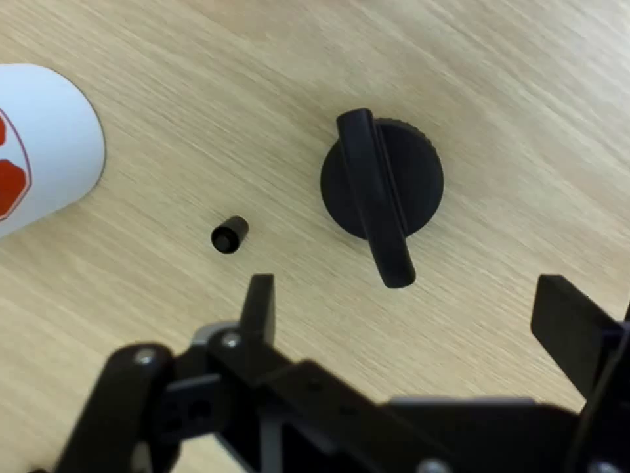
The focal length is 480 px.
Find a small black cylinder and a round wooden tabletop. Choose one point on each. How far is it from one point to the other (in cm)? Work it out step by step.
Small black cylinder: at (229, 234), depth ≈ 28.5 cm
Round wooden tabletop: at (512, 98), depth ≈ 25.4 cm
Gap across the image ≈ 17.1 cm
Depth gap = 28.5 - 25.4 = 3.1 cm
Total distance = sqrt(gap across the image^2 + depth gap^2) = sqrt(17.1^2 + 3.1^2) = 17.4 cm
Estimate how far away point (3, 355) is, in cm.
38.9
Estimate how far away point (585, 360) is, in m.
0.130
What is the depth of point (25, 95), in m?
0.251
